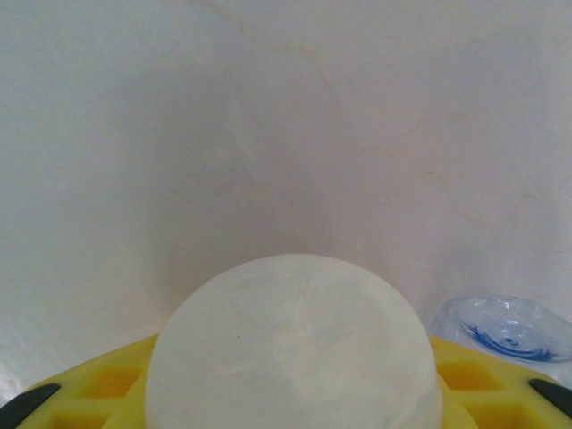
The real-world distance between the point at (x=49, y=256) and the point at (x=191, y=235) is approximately 36 millimetres.
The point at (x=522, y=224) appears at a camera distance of 139 millimetres.
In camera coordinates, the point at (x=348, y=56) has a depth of 99 millimetres.
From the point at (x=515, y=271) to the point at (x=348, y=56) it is 113 millimetres.
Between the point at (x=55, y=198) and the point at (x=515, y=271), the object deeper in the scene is the point at (x=515, y=271).
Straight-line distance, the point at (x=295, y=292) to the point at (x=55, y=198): 64 millimetres.
